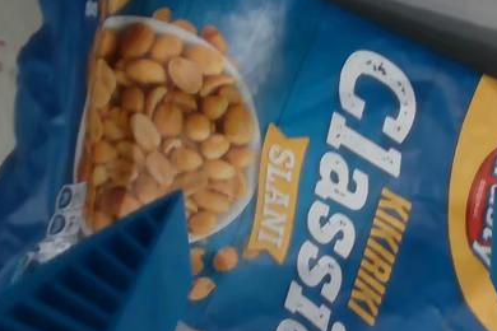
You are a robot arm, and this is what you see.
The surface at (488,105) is one inch above the table.
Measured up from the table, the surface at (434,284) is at one inch.
